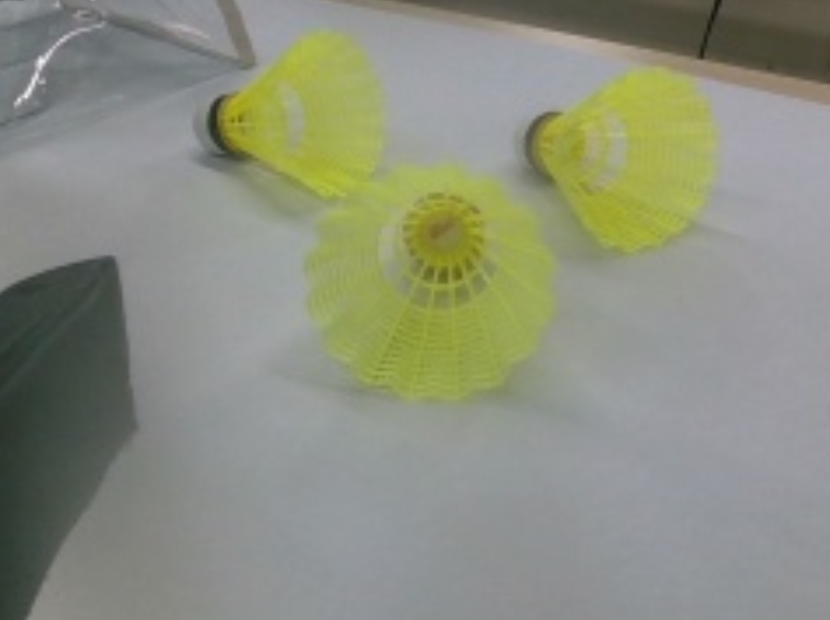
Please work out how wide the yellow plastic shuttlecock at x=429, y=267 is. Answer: 0.06 m
